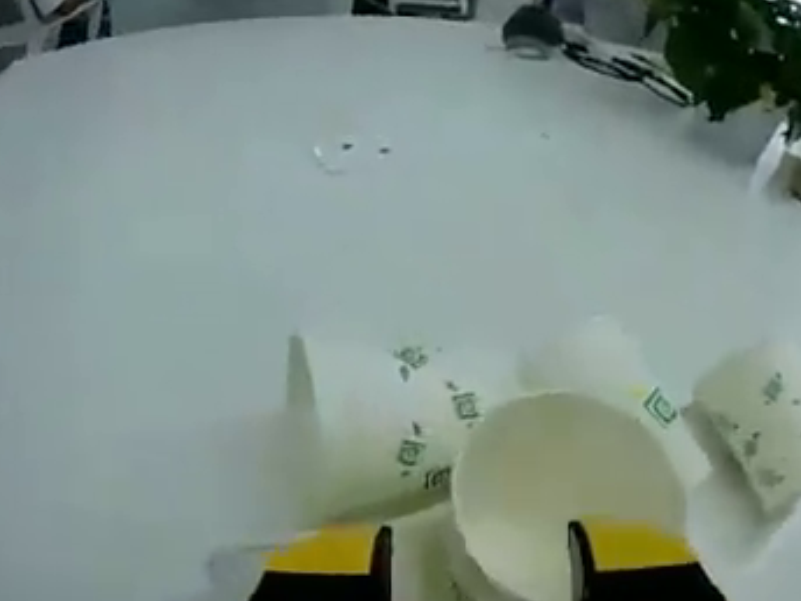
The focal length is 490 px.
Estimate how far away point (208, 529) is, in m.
0.16
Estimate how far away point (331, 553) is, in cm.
9.7
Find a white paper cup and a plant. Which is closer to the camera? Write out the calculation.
White paper cup: pixel (380, 418), depth ≈ 15.3 cm
Plant: pixel (741, 50), depth ≈ 53.3 cm
Compare the depths: 15.3 < 53.3
Closer: white paper cup
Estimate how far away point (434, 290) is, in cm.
29.7
